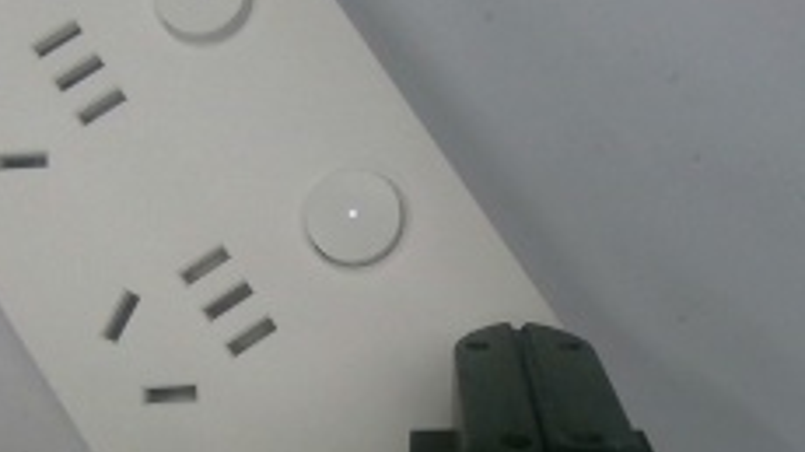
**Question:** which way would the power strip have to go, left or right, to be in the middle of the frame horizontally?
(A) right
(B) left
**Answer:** A

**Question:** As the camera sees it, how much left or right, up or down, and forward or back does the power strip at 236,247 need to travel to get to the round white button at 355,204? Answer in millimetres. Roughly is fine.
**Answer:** Right 17 millimetres, up 6 millimetres, back 1 millimetre

